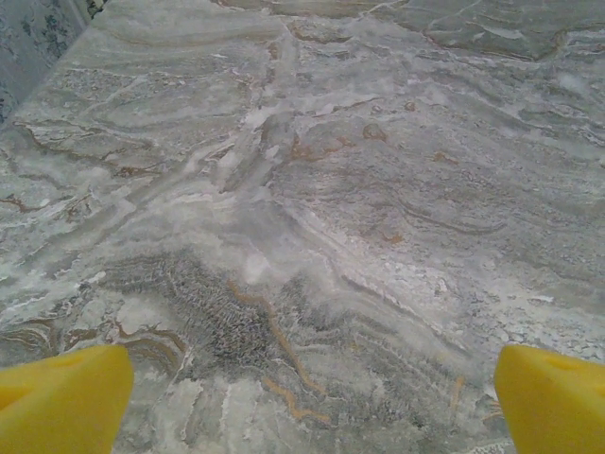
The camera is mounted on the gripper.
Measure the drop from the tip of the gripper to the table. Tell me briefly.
The tips are 52 millimetres up.
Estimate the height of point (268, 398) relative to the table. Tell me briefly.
It's 0 millimetres up.
